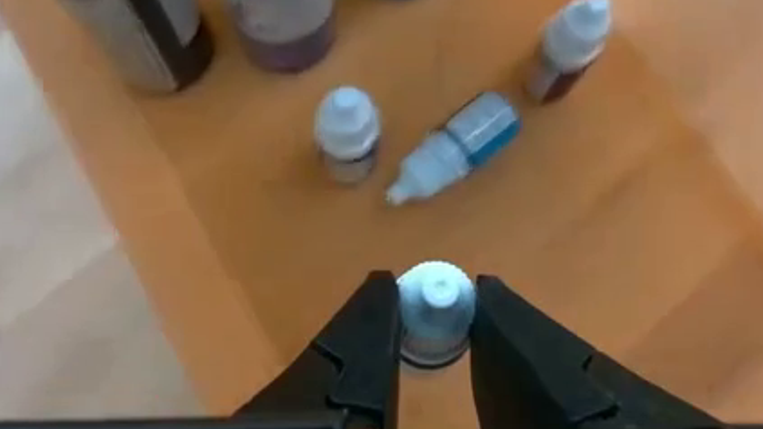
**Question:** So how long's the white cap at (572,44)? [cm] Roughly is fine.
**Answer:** 2 centimeters

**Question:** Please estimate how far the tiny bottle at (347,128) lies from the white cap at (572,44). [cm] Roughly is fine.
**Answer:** 7 centimeters

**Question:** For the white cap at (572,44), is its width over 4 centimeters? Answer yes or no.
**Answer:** no

